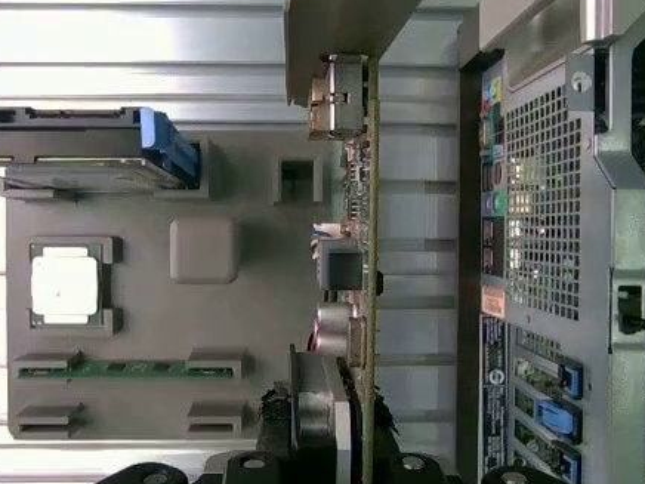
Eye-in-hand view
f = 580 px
Please tell me whether the surface at 216,68 or the surface at 605,163 is farther from the camera.
Answer:
The surface at 216,68.
Compute the depth of the surface at 42,116 in camera coordinates.
Answer:
23.6 cm.
The surface at 145,253 vs the surface at 36,163: how much deeper into the scene is the first?
Answer:
14.7 cm.
the depth at the surface at 570,91?
Answer:
25.4 cm.
